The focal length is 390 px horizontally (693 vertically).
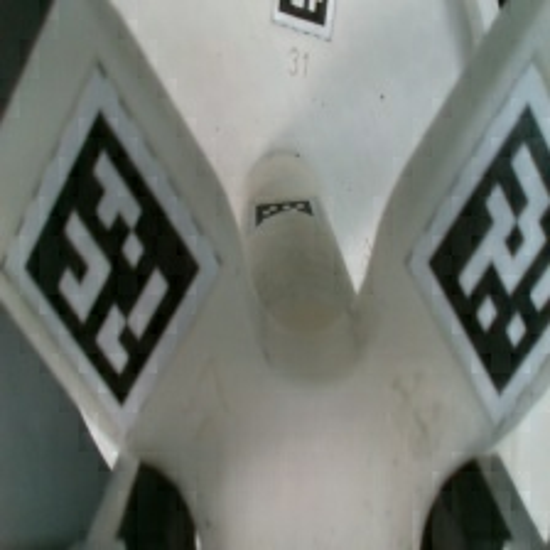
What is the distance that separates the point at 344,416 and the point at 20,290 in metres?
0.054

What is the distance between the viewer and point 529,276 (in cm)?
6.1

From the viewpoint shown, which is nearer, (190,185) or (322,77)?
(190,185)

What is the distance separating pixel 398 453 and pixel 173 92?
12.9 cm

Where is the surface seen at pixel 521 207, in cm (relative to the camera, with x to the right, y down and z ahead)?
(3.7, -0.5, 5.9)

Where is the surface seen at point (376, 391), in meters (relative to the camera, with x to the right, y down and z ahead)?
(0.017, 0.012, 0.068)

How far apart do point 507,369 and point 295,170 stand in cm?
10.9

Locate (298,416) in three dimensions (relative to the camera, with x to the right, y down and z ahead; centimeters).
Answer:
(0.3, 1.5, 7.0)

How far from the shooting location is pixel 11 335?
0.185 m

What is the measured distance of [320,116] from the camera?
170mm

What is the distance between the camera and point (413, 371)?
0.219 feet

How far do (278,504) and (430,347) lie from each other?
3.2 cm

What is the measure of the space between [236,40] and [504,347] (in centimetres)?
12.7

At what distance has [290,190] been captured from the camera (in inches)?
5.78

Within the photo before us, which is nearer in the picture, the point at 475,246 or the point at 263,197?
the point at 475,246

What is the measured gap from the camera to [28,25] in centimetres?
15.8

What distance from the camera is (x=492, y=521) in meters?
0.067

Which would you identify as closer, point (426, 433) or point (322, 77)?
point (426, 433)

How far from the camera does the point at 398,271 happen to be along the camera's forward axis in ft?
0.202

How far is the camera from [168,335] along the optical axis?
0.206ft

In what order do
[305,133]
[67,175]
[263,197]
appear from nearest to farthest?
[67,175]
[263,197]
[305,133]

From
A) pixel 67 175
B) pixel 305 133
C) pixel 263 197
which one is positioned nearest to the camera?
pixel 67 175
